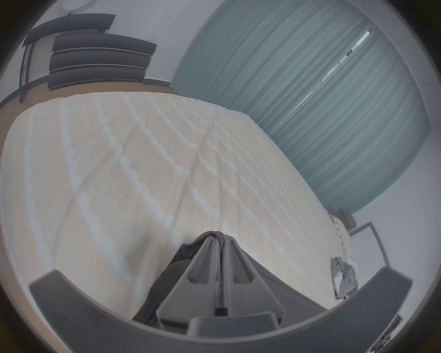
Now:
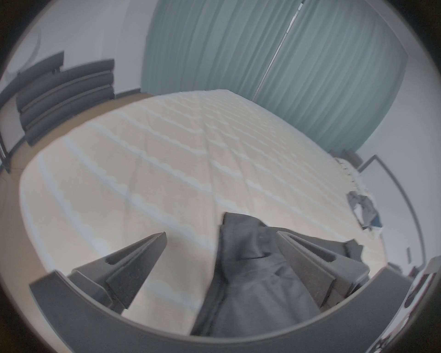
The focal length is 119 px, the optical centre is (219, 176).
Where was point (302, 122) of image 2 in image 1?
[308, 170]
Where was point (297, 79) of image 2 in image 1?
[317, 127]
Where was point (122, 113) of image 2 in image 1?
[127, 97]
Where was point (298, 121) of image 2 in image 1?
[305, 168]
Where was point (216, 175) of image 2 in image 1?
[188, 206]
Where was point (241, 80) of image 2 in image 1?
[263, 111]
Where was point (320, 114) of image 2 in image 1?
[328, 167]
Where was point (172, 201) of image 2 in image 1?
[118, 221]
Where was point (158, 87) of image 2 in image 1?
[186, 89]
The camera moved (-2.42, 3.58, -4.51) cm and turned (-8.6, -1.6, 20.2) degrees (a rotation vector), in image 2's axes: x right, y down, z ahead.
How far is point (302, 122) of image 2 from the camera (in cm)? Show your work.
In image 1: (308, 170)
Lens distortion: too large to triangulate
Depth ≈ 119.0 cm
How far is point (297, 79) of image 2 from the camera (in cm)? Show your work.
In image 1: (317, 127)
Lens distortion: too large to triangulate
Depth ≈ 90.4 cm
